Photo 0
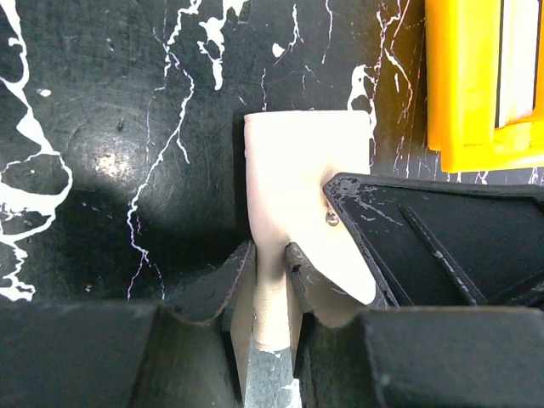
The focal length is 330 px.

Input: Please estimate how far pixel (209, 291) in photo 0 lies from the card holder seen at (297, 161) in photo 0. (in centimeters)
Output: 7.5 cm
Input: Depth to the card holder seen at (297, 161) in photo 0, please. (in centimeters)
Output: 14.4 cm
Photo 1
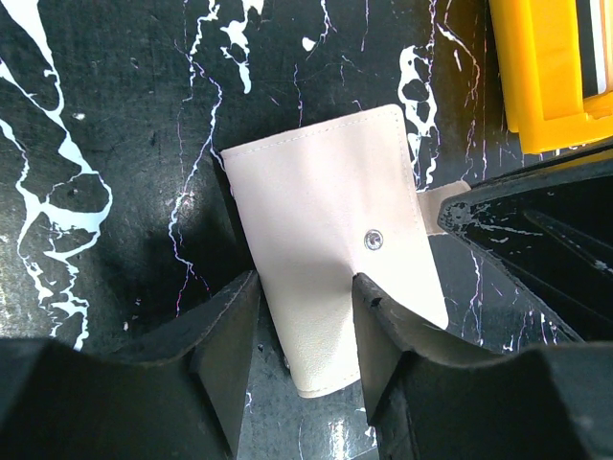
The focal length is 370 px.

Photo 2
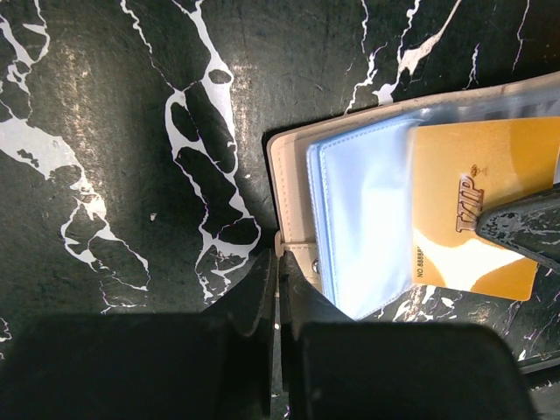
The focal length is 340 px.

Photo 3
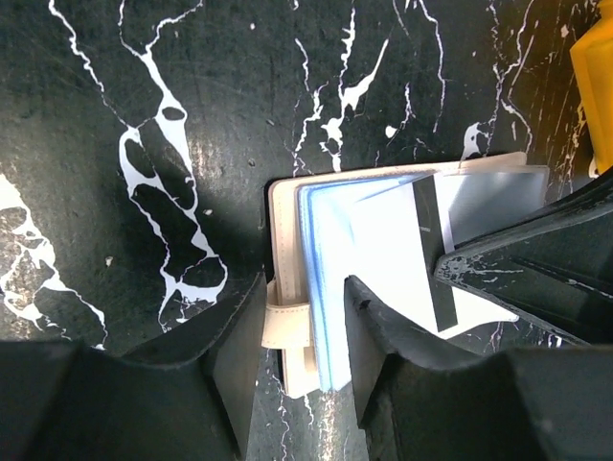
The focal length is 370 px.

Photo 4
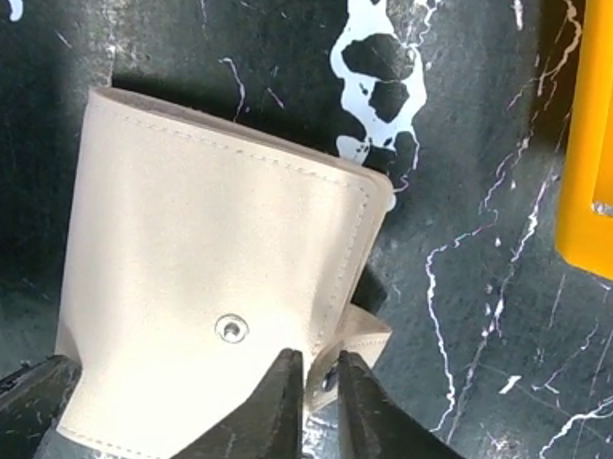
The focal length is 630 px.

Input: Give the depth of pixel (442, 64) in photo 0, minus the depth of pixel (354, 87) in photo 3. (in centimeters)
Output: 2.5 cm
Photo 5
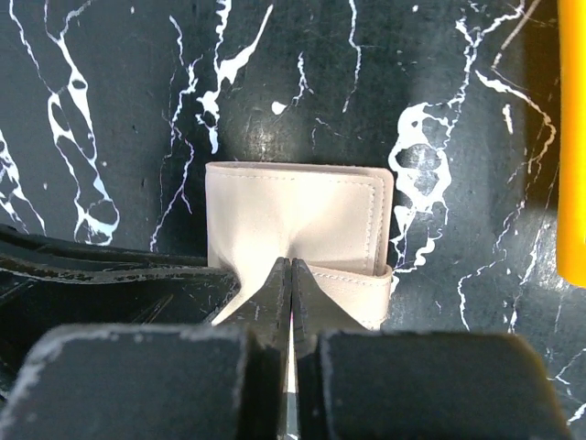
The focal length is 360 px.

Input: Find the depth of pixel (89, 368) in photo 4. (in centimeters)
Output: 17.6 cm
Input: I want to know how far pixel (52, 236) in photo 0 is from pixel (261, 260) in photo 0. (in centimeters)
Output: 7.9 cm
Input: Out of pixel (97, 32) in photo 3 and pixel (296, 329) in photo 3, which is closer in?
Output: pixel (97, 32) in photo 3
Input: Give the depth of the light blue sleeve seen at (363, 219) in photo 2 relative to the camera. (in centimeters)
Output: 14.3 cm
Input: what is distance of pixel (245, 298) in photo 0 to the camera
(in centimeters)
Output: 11.0 cm
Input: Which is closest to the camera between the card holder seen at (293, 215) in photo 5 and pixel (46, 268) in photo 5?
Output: pixel (46, 268) in photo 5
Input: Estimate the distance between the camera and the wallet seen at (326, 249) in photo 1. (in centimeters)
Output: 14.6 cm
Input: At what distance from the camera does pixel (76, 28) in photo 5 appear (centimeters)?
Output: 16.0 cm
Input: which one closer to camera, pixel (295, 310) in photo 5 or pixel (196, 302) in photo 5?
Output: pixel (295, 310) in photo 5
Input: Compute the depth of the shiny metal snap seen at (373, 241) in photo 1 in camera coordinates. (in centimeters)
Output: 15.2 cm
